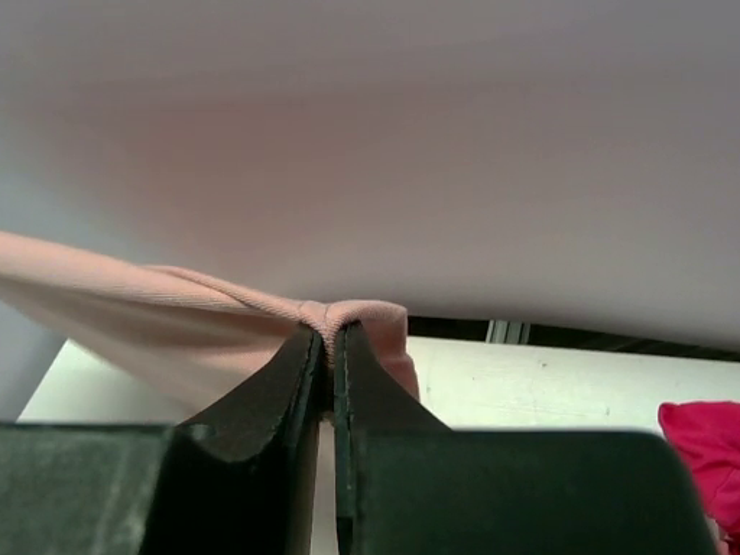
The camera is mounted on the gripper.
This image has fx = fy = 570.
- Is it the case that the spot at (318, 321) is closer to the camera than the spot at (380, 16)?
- Yes.
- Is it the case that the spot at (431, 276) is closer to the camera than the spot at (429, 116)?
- No.
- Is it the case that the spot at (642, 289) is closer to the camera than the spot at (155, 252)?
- Yes.
